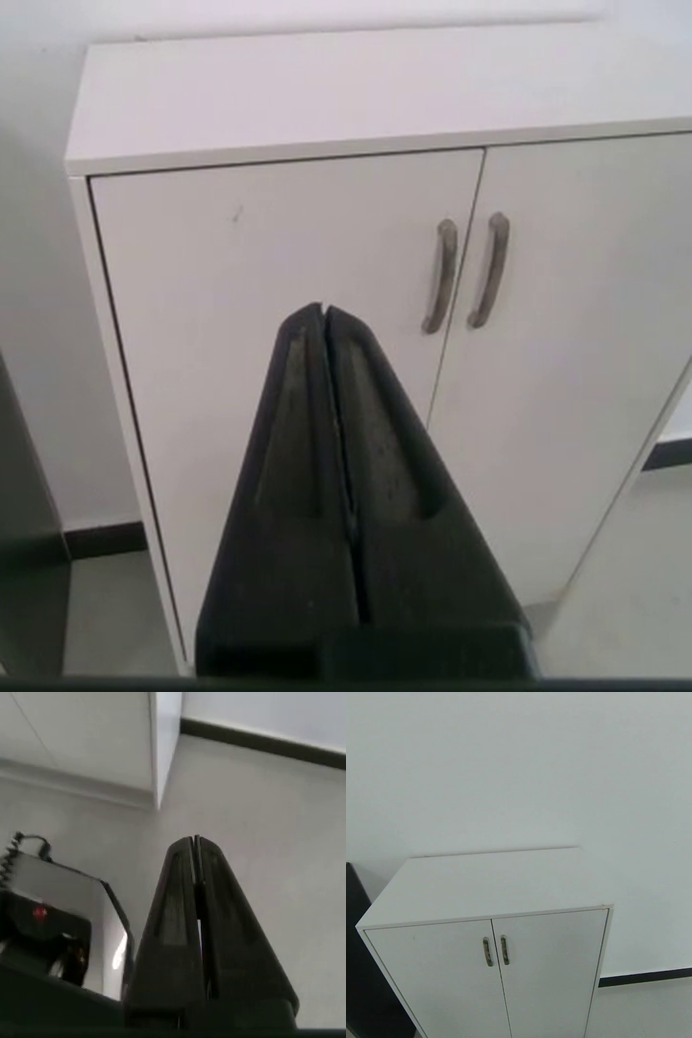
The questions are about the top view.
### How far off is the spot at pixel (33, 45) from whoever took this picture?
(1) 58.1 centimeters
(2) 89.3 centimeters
1

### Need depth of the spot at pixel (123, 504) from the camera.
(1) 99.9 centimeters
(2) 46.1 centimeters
1

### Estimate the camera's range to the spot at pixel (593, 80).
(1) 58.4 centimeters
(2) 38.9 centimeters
1

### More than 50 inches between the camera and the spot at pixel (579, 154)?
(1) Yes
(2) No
2

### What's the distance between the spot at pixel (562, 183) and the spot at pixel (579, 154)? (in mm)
25 millimeters

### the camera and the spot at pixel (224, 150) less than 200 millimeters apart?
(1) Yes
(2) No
2

